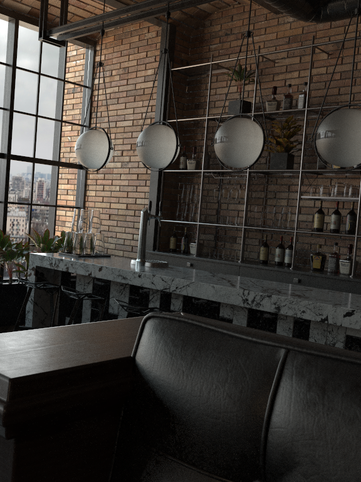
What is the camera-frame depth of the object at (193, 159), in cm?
628.5
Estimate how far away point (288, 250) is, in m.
5.41
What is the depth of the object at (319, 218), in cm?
524.3
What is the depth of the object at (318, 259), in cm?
524.1
